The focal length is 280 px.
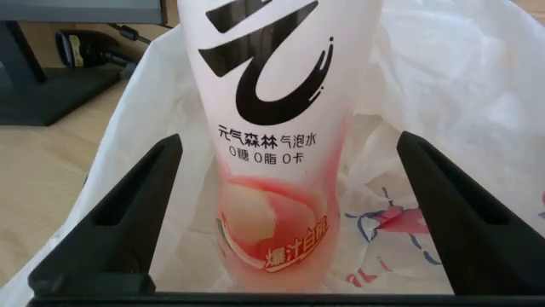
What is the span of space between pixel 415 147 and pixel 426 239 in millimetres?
112

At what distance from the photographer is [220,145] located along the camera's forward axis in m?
0.103

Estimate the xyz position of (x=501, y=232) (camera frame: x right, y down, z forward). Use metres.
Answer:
(0.058, 0.020, 0.071)

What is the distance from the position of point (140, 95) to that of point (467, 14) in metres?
0.184

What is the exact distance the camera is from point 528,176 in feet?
0.552

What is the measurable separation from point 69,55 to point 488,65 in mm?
610

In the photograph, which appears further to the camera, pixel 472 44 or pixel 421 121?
pixel 421 121

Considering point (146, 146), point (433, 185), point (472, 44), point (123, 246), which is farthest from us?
point (472, 44)

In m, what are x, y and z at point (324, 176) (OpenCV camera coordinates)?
(0.021, 0.009, 0.113)

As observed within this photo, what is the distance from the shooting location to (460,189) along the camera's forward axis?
8.7 cm

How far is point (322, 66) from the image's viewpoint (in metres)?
0.080

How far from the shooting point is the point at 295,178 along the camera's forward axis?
105mm

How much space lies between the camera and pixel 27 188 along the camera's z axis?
25.2 centimetres

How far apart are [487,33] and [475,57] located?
0.043 feet

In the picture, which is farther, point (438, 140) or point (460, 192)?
point (438, 140)

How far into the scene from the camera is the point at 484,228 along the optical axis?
0.237ft

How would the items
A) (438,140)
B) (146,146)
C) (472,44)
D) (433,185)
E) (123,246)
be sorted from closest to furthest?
(123,246), (433,185), (146,146), (472,44), (438,140)

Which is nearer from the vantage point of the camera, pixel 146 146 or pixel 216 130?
pixel 216 130

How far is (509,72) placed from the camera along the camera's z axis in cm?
16.1

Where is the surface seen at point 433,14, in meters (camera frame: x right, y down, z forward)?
(0.095, -0.081, 0.164)

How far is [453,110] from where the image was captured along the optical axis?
0.185 m

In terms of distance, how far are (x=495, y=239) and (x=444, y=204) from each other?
19mm

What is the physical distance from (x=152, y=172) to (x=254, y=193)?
0.124 ft
